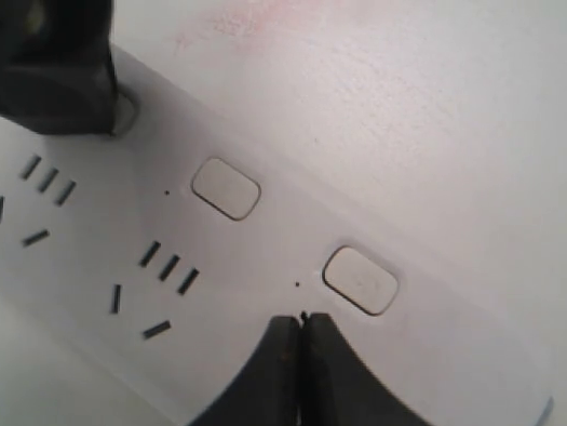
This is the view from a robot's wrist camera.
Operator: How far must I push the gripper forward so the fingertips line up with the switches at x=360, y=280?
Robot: roughly 3.4 cm
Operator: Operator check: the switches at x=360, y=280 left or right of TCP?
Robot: right
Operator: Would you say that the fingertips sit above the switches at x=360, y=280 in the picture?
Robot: no
